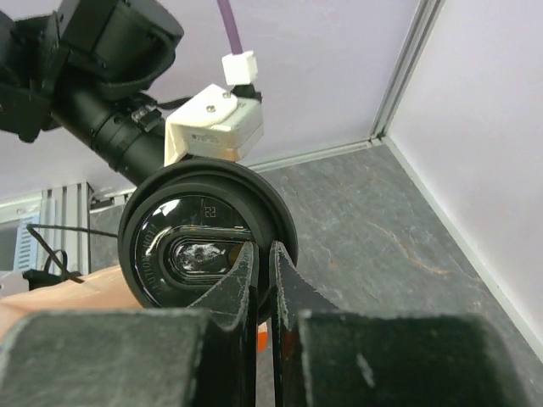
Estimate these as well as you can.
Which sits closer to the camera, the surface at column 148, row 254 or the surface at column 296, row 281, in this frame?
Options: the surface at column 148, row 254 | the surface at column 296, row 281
the surface at column 296, row 281
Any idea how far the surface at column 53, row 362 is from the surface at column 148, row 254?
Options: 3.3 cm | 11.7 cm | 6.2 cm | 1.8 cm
11.7 cm
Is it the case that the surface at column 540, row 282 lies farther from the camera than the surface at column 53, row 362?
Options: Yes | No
Yes
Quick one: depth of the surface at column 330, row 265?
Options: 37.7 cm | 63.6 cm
63.6 cm
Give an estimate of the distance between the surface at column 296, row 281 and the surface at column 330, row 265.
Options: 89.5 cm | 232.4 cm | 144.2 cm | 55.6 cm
55.6 cm
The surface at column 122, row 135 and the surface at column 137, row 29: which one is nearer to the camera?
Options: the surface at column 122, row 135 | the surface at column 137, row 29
the surface at column 137, row 29
